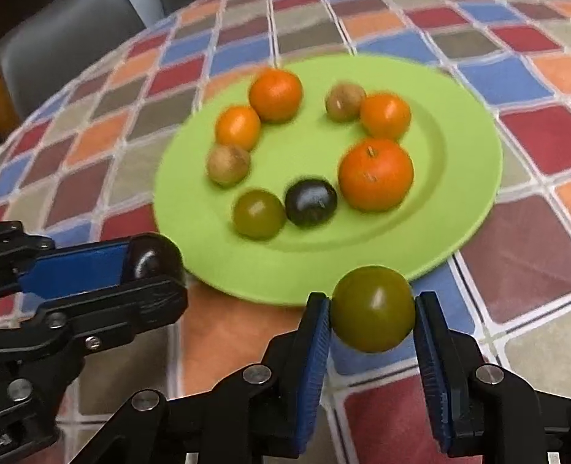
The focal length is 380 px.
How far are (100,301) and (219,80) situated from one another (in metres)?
0.29

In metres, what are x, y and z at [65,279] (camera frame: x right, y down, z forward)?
(-0.087, 0.020, 0.129)

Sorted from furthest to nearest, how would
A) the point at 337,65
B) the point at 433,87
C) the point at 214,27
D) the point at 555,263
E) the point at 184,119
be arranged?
1. the point at 214,27
2. the point at 184,119
3. the point at 337,65
4. the point at 433,87
5. the point at 555,263

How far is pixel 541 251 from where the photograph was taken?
0.17 meters

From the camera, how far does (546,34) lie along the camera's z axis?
29.7 centimetres

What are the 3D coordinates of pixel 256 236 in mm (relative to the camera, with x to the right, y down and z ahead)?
(-15, 3, 199)

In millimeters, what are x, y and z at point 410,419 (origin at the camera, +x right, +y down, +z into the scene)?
(48, 80, 139)

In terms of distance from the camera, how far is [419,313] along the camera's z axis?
0.353 ft

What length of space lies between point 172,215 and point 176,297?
0.10 metres

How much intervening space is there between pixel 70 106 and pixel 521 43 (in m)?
0.54

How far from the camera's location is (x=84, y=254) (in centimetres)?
13.0

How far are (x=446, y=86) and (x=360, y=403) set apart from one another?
0.21m

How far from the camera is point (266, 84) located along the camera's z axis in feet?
0.82

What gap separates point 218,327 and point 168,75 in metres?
0.32

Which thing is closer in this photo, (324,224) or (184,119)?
(324,224)

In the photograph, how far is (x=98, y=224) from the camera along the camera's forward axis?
0.855ft

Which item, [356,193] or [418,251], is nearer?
[418,251]

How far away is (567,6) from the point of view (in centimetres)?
33.9

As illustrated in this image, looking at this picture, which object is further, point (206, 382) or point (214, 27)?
point (214, 27)

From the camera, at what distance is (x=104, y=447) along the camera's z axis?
63 millimetres

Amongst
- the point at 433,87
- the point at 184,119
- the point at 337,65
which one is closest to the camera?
the point at 433,87

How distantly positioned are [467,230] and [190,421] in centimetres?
14.3

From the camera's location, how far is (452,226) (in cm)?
16.8
